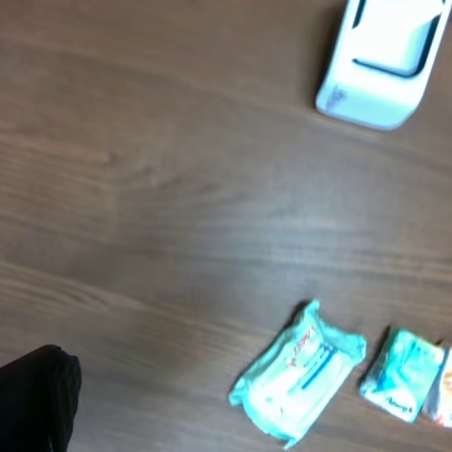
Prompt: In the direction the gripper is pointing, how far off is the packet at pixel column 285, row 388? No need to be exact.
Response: 19 centimeters.

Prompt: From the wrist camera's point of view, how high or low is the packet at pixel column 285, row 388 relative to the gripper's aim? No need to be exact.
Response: Down: 22 centimeters.

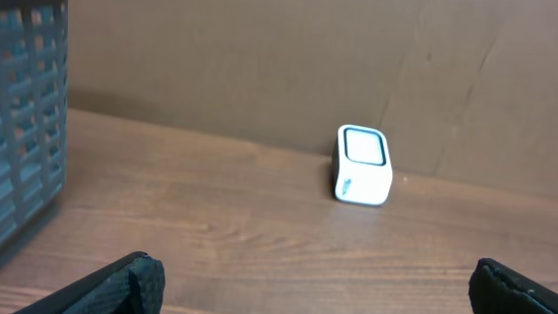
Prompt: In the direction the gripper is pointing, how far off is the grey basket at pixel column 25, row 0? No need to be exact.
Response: 21 centimeters.

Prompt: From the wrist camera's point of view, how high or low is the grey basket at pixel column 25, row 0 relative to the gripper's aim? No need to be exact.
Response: Up: 7 centimeters.

